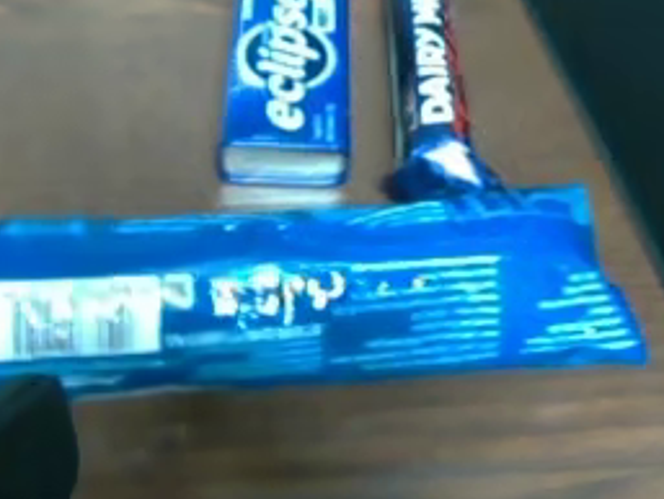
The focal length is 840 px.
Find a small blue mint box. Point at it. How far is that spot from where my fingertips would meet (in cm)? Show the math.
Where the fingertips would meet: at (441, 424), depth ≈ 9.5 cm
Small blue mint box: at (285, 125), depth ≈ 25.1 cm
Ahead = object depth − fingertip depth = 25.1 − 9.5 = 15.6 cm
Right of the fingertips ≈ -4.8 cm
Down from the fingertips ≈ -3.4 cm
Straight-line distance = √(ahead² + right² + down²) = √(15.6² + (-4.8)² + (-3.4)²) = 16.7 cm
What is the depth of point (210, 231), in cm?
20.1
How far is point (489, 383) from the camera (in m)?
0.235
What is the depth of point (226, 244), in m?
0.198
